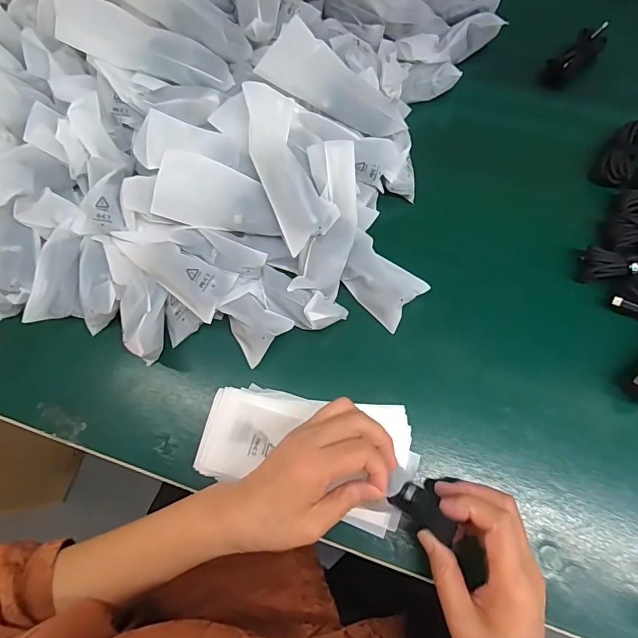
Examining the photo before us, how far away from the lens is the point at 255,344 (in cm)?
40.9

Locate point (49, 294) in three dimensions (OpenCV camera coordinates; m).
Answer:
(-0.260, -0.025, 0.437)

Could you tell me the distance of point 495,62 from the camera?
51.4cm

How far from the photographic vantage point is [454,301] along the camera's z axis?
1.432 feet

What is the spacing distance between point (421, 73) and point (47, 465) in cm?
111.9

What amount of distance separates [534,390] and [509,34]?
1.443ft

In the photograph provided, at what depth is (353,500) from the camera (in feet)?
1.062

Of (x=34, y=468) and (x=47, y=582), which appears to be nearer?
(x=47, y=582)

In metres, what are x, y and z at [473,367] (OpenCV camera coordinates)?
(0.149, 0.046, 0.414)

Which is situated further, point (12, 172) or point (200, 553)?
point (12, 172)

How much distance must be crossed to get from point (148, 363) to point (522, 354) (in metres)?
0.360

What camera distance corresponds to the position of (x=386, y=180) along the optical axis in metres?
0.443

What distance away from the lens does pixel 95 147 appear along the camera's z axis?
42.7 centimetres

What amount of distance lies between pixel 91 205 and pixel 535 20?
566 millimetres

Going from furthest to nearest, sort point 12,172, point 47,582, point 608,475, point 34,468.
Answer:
point 34,468
point 12,172
point 608,475
point 47,582

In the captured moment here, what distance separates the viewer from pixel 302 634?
33.4 centimetres

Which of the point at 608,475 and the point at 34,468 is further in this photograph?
the point at 34,468

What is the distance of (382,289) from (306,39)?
0.239 meters

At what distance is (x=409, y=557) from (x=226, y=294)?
0.905 ft

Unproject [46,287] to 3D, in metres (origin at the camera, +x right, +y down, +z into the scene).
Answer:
(-0.264, -0.032, 0.437)

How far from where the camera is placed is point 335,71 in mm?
407

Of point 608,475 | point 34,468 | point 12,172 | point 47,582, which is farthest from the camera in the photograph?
point 34,468

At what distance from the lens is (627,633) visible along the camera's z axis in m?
0.334
